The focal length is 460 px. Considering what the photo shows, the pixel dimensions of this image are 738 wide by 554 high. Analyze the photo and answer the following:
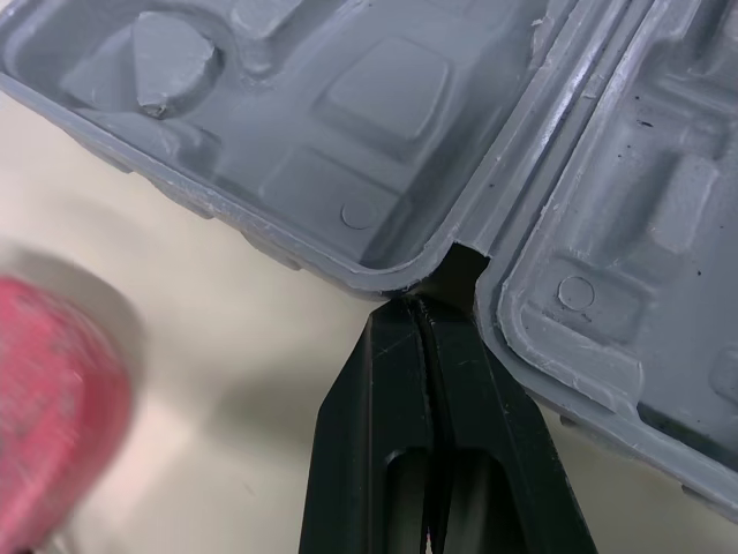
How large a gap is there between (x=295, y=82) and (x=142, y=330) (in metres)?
0.075

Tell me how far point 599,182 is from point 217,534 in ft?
0.380

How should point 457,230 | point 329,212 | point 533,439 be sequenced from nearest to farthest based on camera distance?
point 533,439 → point 457,230 → point 329,212

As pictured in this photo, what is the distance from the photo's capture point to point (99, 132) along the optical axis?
0.103 meters

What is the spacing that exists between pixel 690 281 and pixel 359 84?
9.2 centimetres

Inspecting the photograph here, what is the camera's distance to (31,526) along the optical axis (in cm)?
9.1

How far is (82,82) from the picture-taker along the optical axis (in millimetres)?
119

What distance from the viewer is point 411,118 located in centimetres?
11.6

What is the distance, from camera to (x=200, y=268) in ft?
0.366

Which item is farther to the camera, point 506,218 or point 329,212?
point 329,212

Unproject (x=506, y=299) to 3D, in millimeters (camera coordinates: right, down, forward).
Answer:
(25, 5, 80)

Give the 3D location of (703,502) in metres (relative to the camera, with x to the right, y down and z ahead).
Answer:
(0.055, 0.037, 0.072)

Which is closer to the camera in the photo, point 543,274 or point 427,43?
point 543,274

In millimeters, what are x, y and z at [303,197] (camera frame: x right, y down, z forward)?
(-16, -18, 110)

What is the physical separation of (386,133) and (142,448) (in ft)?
0.309

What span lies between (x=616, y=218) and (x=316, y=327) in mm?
73

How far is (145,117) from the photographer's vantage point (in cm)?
11.2

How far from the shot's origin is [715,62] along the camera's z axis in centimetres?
11.5

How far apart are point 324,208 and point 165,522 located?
7.7 cm

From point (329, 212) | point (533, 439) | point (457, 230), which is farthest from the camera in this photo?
point (329, 212)

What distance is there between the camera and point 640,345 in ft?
0.309

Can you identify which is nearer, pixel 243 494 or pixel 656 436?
pixel 656 436

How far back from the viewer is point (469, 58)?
12.2 centimetres
